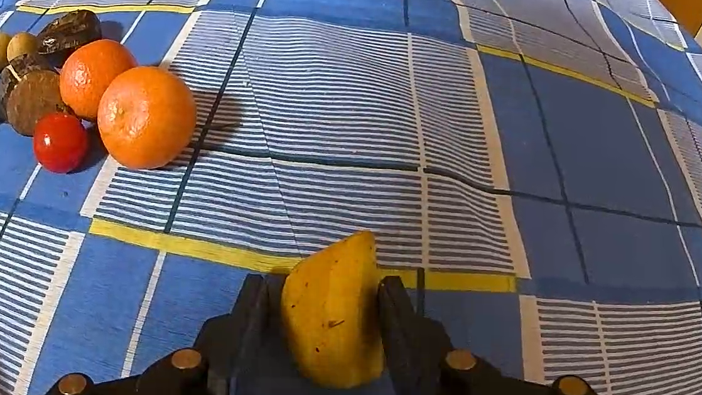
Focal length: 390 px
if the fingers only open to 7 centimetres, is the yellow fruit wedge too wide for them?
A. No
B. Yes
A.

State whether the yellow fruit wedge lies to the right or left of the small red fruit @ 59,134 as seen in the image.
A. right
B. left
A.

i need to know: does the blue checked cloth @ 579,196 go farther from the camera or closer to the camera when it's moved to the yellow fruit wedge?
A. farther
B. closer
B.

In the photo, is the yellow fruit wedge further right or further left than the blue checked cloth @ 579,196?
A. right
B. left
B.

